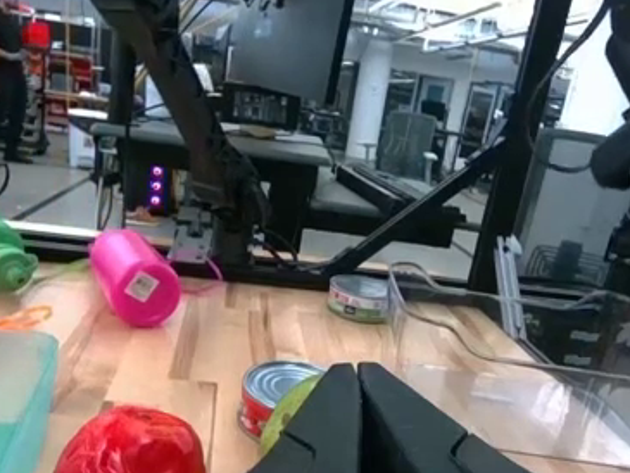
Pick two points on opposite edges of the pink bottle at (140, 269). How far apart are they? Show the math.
True size ≈ 6.9 cm
Endpoints: (109, 301), (158, 252)
Size in the image = √((158 − 109)² + (301 − 252)²) = 69 px
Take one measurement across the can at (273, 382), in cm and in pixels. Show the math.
True size ≈ 6.8 cm
Endpoints: (238, 420), (294, 361)
Size in the image = √((294 − 238)² + (420 − 361)²) = 81 px
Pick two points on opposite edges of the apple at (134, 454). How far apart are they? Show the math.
True size ≈ 7.1 cm
Endpoints: (62, 452), (201, 456)
Size in the image = √((201 − 62)² + (456 − 452)²) = 139 px
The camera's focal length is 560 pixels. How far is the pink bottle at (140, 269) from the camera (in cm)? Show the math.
Distance = focal length × true size / size in the image = 560 × 6.9 / 69 = 56.0 cm
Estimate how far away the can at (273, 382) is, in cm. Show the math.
Distance = focal length × true size / size in the image = 560 × 6.8 / 81 = 47.0 cm
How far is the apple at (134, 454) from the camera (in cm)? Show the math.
Distance = focal length × true size / size in the image = 560 × 7.1 / 139 = 28.6 cm
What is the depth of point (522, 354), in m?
0.66
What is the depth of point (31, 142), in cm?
424.7
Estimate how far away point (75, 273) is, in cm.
69.8
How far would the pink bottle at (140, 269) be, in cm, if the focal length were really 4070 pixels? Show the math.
Distance = focal length × true size / size in the image = 4070 × 6.9 / 69 = 407.0 cm
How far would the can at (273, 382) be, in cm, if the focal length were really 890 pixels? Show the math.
Distance = focal length × true size / size in the image = 890 × 6.8 / 81 = 74.7 cm
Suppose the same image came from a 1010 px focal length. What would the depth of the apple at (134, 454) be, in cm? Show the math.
Distance = focal length × true size / size in the image = 1010 × 7.1 / 139 = 51.6 cm
